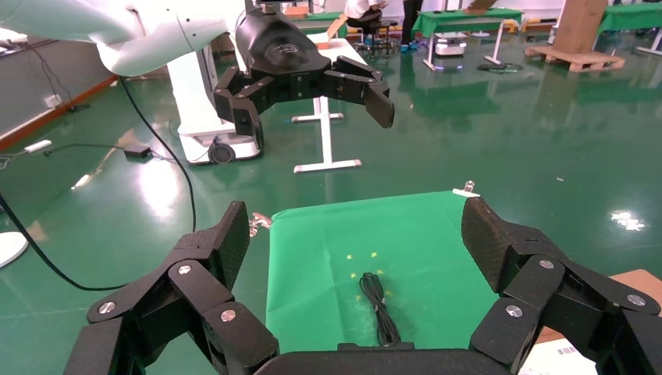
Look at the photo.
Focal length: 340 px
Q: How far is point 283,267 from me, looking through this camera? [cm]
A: I'd say 79.4 centimetres.
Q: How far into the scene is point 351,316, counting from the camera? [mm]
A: 680 millimetres, roughly.
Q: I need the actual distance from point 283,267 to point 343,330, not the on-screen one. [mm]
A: I'd say 213 millimetres.
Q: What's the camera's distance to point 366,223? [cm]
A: 92.4 centimetres.
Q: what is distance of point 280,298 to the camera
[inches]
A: That's 28.4 inches.
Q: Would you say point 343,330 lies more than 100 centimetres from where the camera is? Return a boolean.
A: False
